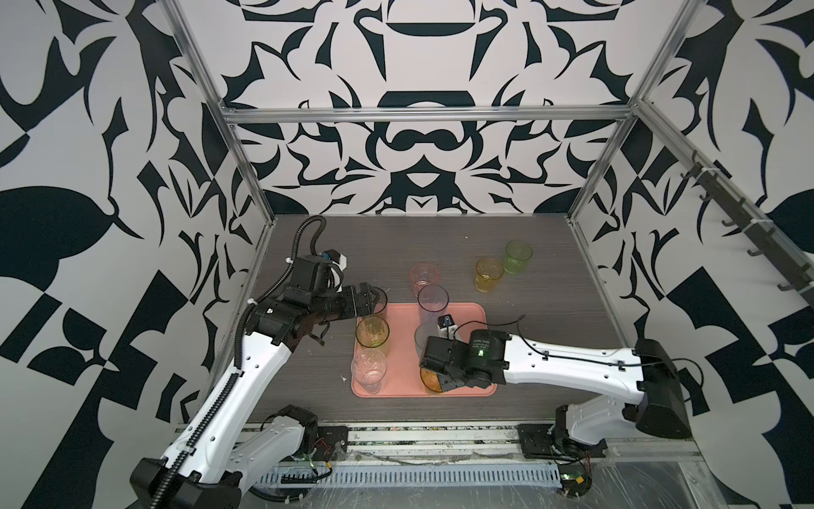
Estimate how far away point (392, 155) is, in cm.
109.1
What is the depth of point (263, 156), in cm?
107.7
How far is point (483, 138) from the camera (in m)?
1.05
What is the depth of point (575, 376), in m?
0.45
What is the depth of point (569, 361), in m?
0.46
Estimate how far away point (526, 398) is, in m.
0.82
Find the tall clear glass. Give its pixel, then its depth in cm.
(369, 370), 84.8 cm
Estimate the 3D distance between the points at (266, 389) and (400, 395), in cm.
43.0
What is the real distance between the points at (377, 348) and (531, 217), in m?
0.84
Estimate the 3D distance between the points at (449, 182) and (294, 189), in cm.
57.5
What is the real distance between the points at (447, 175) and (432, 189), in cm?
7.8
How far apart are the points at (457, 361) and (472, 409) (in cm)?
33.7
